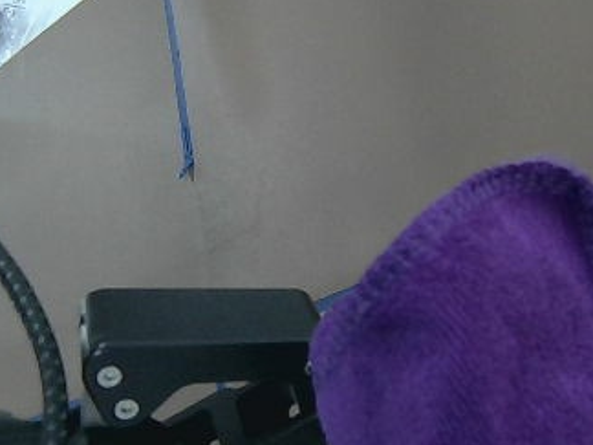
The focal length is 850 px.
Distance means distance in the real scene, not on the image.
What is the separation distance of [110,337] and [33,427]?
36 mm

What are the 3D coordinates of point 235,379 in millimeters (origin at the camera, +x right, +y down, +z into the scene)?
(-15, 40, 220)

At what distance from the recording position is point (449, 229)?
5.62 inches

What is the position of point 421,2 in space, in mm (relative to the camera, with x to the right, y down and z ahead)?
(90, -159, 606)

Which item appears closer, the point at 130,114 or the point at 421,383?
the point at 421,383

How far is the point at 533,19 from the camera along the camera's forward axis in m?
0.541

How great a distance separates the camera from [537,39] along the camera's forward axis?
53.7 cm

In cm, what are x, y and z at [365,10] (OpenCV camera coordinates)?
(5.2, -16.2, 64.2)

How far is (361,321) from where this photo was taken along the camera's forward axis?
0.481 feet

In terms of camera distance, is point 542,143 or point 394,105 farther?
point 394,105

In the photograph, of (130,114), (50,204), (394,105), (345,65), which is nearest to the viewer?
(394,105)

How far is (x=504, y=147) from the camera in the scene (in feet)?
1.778

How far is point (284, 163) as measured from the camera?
26.66 inches

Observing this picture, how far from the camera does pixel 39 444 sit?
218 mm

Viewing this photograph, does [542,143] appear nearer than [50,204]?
Yes

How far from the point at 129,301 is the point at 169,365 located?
0.069 ft

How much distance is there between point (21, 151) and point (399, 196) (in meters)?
0.512

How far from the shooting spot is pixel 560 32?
0.526 metres

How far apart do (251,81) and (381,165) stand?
0.165 meters

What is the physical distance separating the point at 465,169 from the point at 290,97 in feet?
0.601

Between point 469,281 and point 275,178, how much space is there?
1.784 ft

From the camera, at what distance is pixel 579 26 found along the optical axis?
518mm

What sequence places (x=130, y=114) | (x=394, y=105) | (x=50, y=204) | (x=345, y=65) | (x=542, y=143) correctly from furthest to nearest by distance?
(x=50, y=204)
(x=130, y=114)
(x=345, y=65)
(x=394, y=105)
(x=542, y=143)
